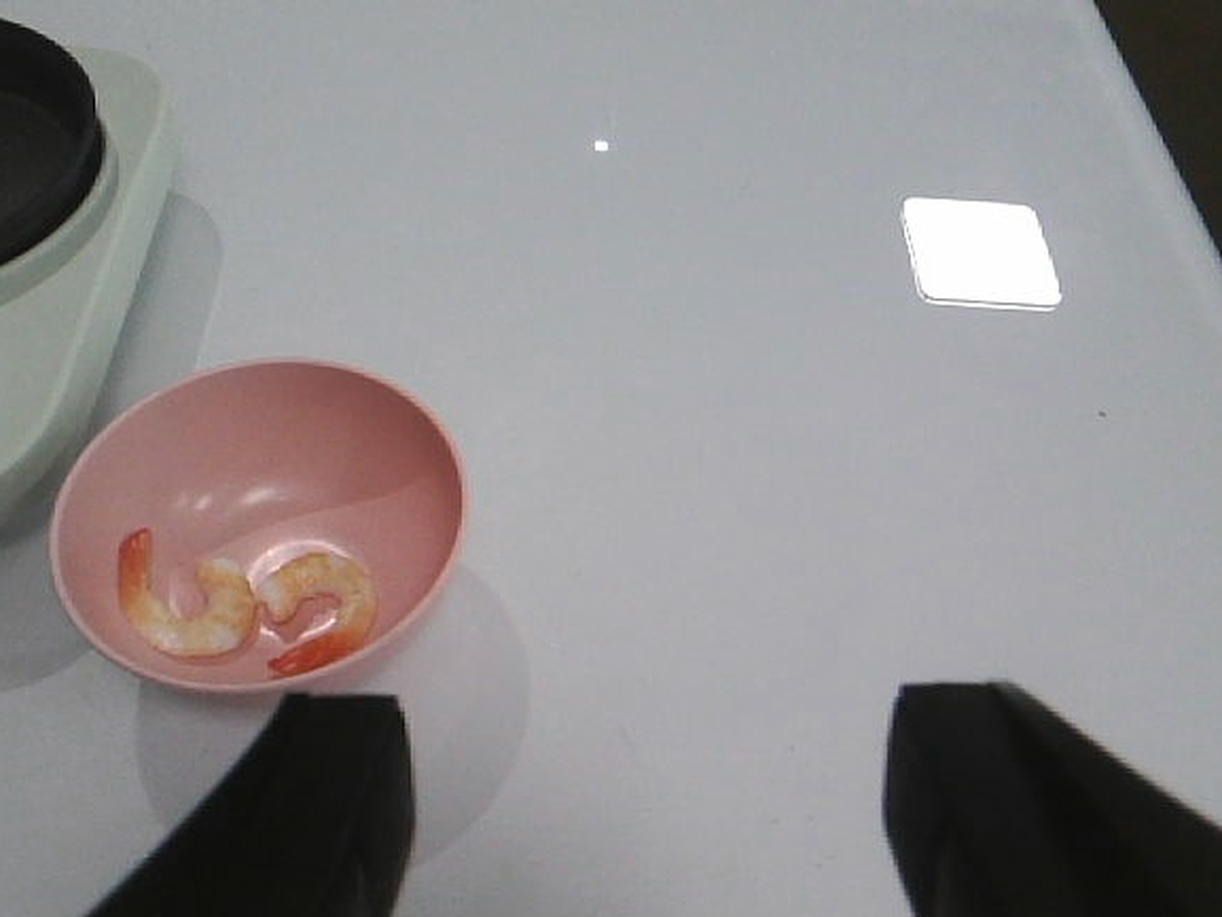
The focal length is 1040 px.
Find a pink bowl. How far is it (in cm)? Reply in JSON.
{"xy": [261, 464], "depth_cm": 40.1}
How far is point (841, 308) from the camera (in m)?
0.52
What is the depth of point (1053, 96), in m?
0.64
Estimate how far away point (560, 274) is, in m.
0.51
